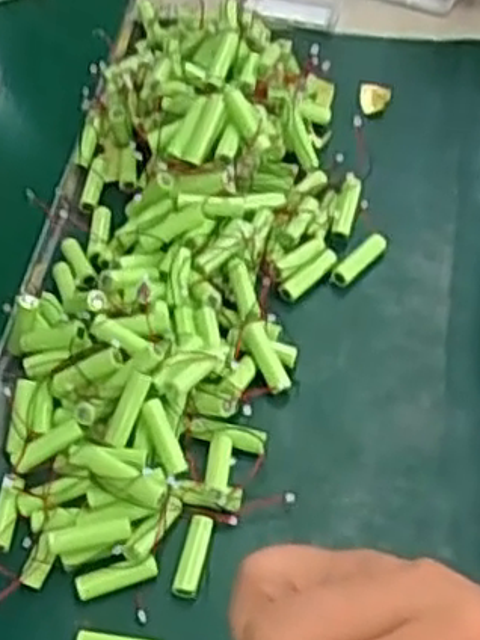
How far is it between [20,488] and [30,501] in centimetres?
1.1

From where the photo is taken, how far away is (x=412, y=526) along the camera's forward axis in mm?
586

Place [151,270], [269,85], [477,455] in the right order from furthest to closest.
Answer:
1. [269,85]
2. [151,270]
3. [477,455]

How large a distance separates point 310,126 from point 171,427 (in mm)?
325

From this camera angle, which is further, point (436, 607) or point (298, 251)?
point (298, 251)

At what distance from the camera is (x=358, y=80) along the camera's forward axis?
848mm

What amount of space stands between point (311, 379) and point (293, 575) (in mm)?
378

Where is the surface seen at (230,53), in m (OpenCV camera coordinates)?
(-0.009, -0.212, 0.793)

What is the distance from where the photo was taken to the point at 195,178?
704 mm

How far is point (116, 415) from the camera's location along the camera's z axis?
597mm

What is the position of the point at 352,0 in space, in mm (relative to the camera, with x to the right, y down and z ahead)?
(104, -299, 944)

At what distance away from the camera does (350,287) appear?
2.317 ft

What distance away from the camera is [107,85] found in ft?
2.809

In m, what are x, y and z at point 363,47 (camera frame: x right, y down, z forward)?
(0.108, -0.240, 0.888)

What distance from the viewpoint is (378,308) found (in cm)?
69.4

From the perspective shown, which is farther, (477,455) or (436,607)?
(477,455)

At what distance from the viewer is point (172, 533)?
572 mm

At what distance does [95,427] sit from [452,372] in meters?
0.237

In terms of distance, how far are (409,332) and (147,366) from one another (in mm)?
195

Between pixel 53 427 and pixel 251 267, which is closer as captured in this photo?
pixel 53 427

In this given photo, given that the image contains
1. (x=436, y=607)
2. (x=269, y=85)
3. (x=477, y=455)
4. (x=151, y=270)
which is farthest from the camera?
(x=269, y=85)

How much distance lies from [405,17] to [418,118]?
13.4 cm

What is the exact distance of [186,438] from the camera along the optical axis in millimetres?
616
